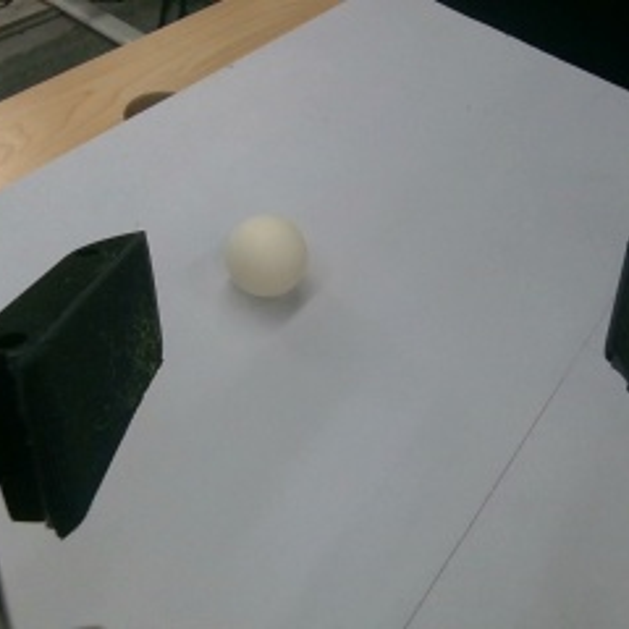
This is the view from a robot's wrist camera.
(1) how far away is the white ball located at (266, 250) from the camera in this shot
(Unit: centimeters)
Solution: 26.2 cm
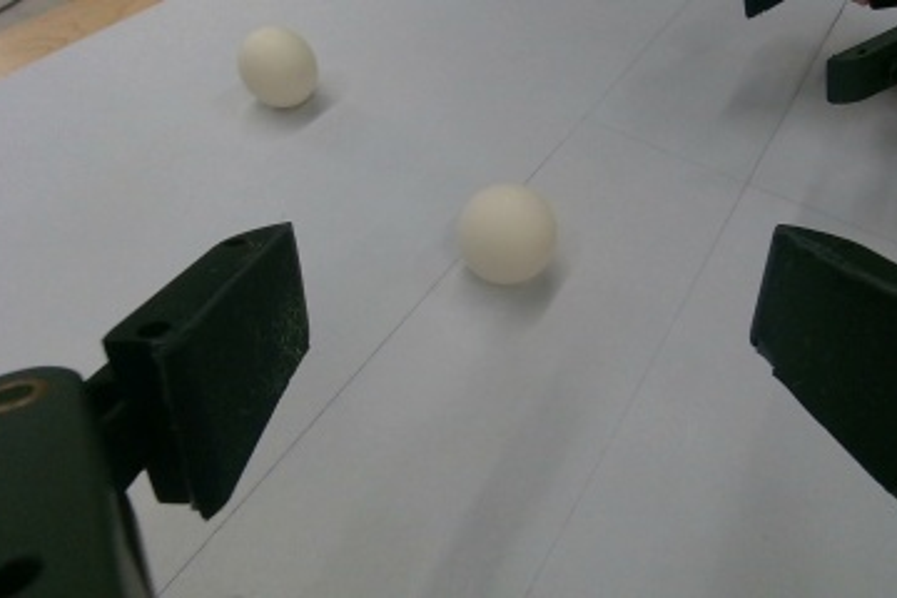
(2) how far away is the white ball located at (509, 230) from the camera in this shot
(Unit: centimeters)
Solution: 20.3 cm
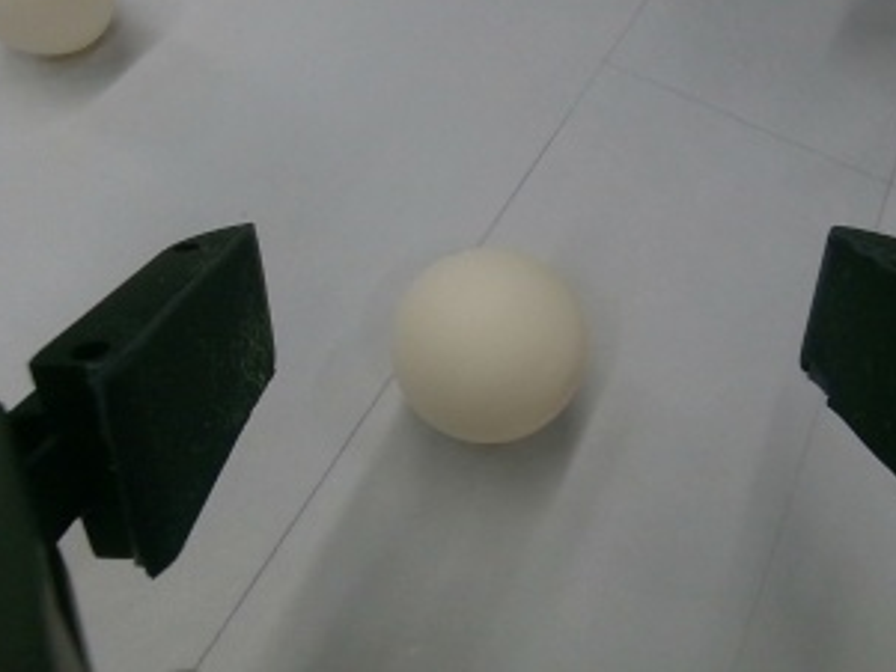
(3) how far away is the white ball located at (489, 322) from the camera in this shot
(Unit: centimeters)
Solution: 11.8 cm
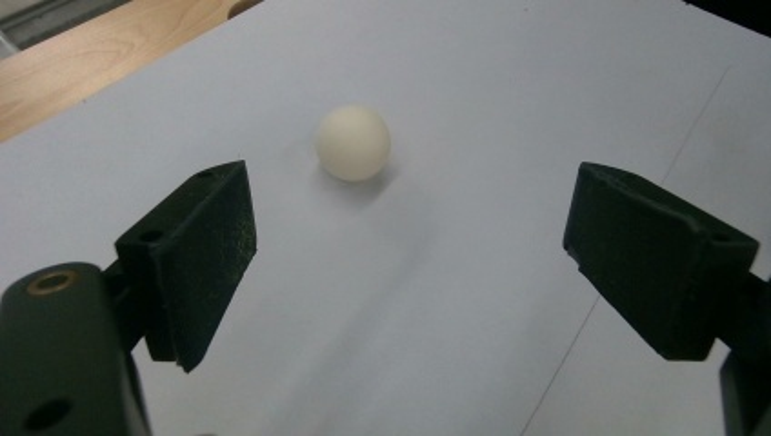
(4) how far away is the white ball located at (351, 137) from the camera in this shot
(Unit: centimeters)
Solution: 19.4 cm
